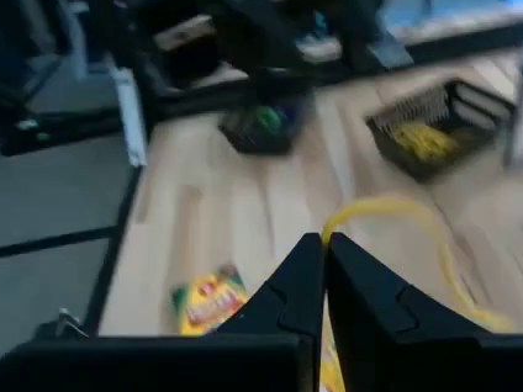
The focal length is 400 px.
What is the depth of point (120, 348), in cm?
3.4
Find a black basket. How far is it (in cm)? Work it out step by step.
Position in the image: (459, 109)
Edge pixels: (384, 156), (493, 94)
Size in the image = √((493 − 384)² + (156 − 94)²) = 125 px
True size ≈ 15.9 cm
Distance from the camera = focal length × true size / size in the image = 400 × 15.9 / 125 = 50.9 cm
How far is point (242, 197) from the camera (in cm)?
51.4
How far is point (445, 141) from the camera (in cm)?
49.5
